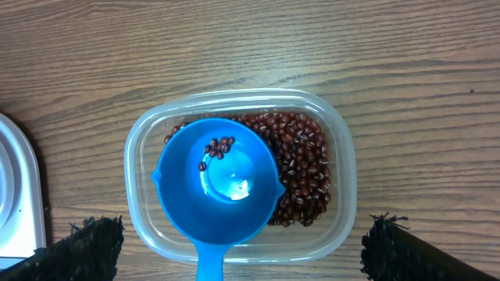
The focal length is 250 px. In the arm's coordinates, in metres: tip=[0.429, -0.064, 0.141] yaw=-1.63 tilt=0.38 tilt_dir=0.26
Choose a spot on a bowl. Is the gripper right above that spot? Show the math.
Bowl: at (285, 246)
Going straight down, the gripper lands at: (265, 173)
Offset right in the picture ≈ 0.017 m
Offset up in the picture ≈ -0.046 m
Picture right, in the arm's axes = (cos(yaw), sin(yaw)) = (cos(-1.63), sin(-1.63)) = (-0.059, -0.998)
Picture up, in the arm's axes = (-sin(yaw), cos(yaw)) = (0.998, -0.059)
Move = offset right × picture right + offset up × picture up = 0.017 × (-0.059, -0.998) + (-0.046) × (0.998, -0.059) = (-0.047, -0.014) m
Goal = tip + move = (0.429, -0.064) + (-0.047, -0.014) = (0.382, -0.078) m
Distance to move = √((-0.047)² + (-0.014)²) = 0.049 m
Lined up (within 0.02 m)? 0.049 ≥ 0.02, so no
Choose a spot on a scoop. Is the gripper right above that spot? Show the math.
Scoop: at (217, 201)
Going straight down, the gripper lands at: (265, 173)
Offset right in the picture ≈ -0.041 m
Offset up in the picture ≈ -0.028 m
Picture right, in the arm's axes = (cos(yaw), sin(yaw)) = (cos(-1.63), sin(-1.63)) = (-0.059, -0.998)
Picture up, in the arm's axes = (-sin(yaw), cos(yaw)) = (0.998, -0.059)
Move = offset right × picture right + offset up × picture up = -0.041 × (-0.059, -0.998) + (-0.028) × (0.998, -0.059) = (-0.026, 0.043) m
Goal = tip + move = (0.429, -0.064) + (-0.026, 0.043) = (0.403, -0.021) m
Distance to move = √((-0.026)² + 0.043²) = 0.050 m
Lined up (within 0.02 m)? 0.050 ≥ 0.02, so no
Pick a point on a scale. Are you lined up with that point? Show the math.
Scale: at (21, 208)
Going straight down, the gripper lands at: (265, 173)
Offset right in the picture ≈ -0.250 m
Offset up in the picture ≈ -0.047 m
Picture right, in the arm's axes = (cos(yaw), sin(yaw)) = (cos(-1.63), sin(-1.63)) = (-0.059, -0.998)
Picture up, in the arm's axes = (-sin(yaw), cos(yaw)) = (0.998, -0.059)
Move = offset right × picture right + offset up × picture up = -0.250 × (-0.059, -0.998) + (-0.047) × (0.998, -0.059) = (-0.032, 0.252) m
Goal = tip + move = (0.429, -0.064) + (-0.032, 0.252) = (0.397, 0.188) m
Distance to move = √((-0.032)² + 0.252²) = 0.254 m
Lined up (within 0.02 m)? 0.254 ≥ 0.02, so no
